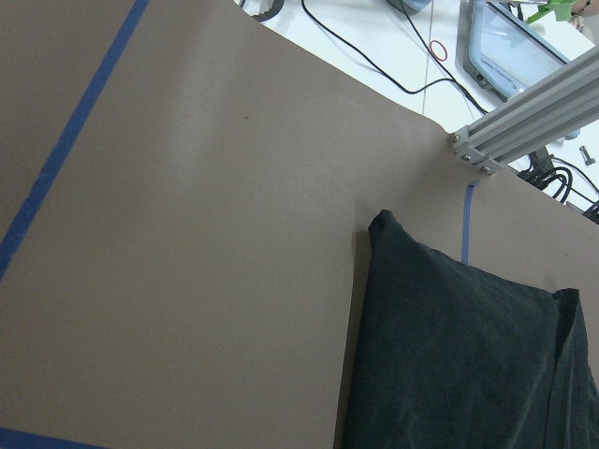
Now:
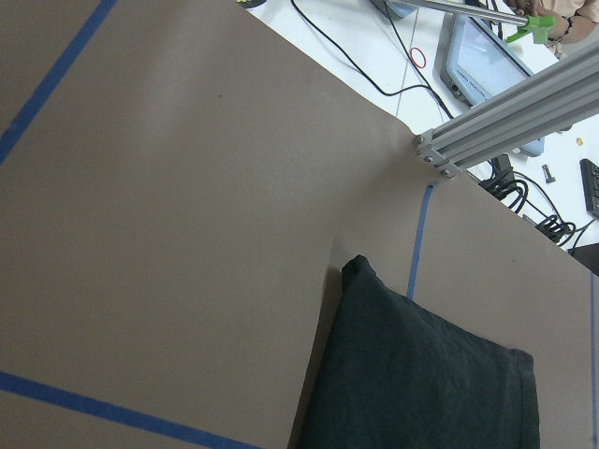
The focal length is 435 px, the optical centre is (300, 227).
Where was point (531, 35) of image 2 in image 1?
[553, 13]
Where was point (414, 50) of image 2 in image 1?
[433, 43]
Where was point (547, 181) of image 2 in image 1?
[587, 162]
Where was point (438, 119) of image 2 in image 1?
[466, 111]
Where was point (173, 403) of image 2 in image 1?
out of view
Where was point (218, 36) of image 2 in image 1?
[237, 56]
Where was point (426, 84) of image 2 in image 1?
[450, 77]
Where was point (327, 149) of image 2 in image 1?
[360, 159]
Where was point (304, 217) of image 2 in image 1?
[345, 234]
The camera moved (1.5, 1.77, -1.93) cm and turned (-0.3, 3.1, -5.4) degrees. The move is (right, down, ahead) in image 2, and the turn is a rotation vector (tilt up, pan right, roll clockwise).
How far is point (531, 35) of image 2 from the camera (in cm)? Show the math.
Match in image 1: (553, 13)
Lens distortion: small
With the camera's turn undone = (553, 13) rotated by (0.3, -3.1, 5.4) degrees = (541, 40)
Parallax in x = 541 − 531 = 10 px
Pixels from centre = 541 − 300 = 241 px
Depth = (focal length × move right − pixels from centre × move ahead) ÷ parallax = (435 × 1.5 − 241 × (-1.93)) ÷ 10 = (652.5 − (-465.13)) ÷ 10 = 1117.63 ÷ 10 = 111.8 cm
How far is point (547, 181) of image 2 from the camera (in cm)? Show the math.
Match in image 1: (587, 162)
Lens distortion: small
With the camera's turn undone = (587, 162) rotated by (0.3, -3.1, 5.4) degrees = (559, 187)
Parallax in x = 559 − 547 = 12 px
Pixels from centre = 559 − 300 = 259 px
Depth = (focal length × move right − pixels from centre × move ahead) ÷ parallax = (435 × 1.5 − 259 × (-1.93)) ÷ 12 = (652.5 − (-499.87)) ÷ 12 = 1152.37 ÷ 12 = 96.0 cm
